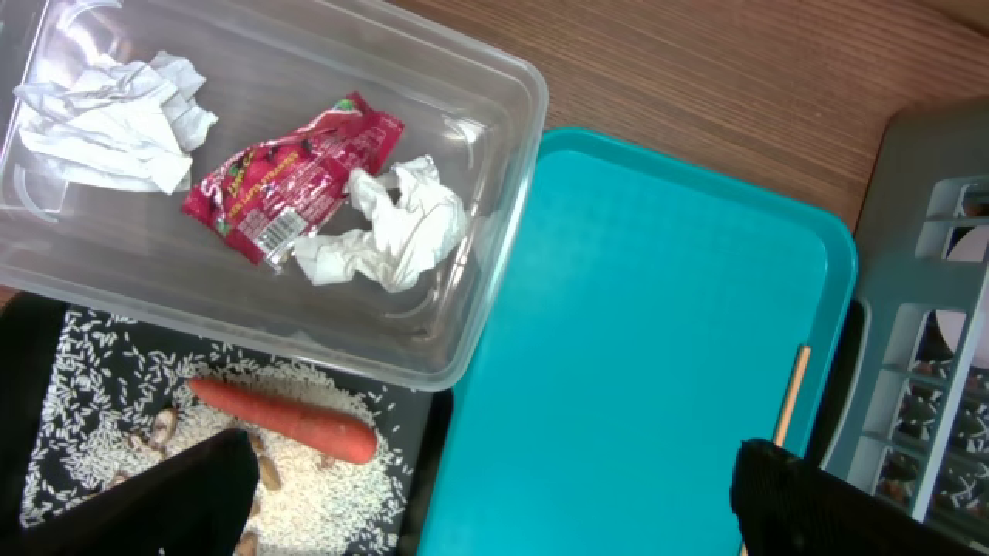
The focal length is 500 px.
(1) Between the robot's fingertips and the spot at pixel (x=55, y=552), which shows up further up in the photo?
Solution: the robot's fingertips
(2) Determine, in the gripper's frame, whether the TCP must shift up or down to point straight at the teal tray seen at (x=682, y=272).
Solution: down
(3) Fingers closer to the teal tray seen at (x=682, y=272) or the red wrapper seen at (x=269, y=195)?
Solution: the red wrapper
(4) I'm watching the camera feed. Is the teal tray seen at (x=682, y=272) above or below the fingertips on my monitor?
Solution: above
